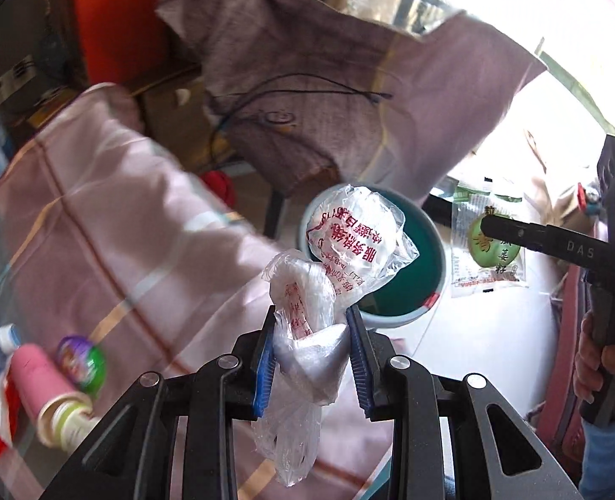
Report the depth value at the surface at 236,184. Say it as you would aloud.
Nine hundred sixteen millimetres
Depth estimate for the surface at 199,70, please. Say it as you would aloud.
Four hundred sixty-nine millimetres
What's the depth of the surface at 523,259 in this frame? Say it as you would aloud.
One hundred sixty-eight millimetres
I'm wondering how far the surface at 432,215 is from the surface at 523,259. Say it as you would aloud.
Nine hundred thirty-five millimetres
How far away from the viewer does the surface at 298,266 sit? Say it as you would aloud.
One hundred thirteen millimetres
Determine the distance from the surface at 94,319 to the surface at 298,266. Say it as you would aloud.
Two hundred thirty-six millimetres
